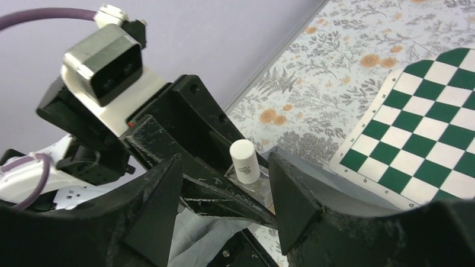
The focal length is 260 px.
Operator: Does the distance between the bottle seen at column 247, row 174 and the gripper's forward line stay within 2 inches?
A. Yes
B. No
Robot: A. Yes
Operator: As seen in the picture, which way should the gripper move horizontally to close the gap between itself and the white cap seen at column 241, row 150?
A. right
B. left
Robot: A. right
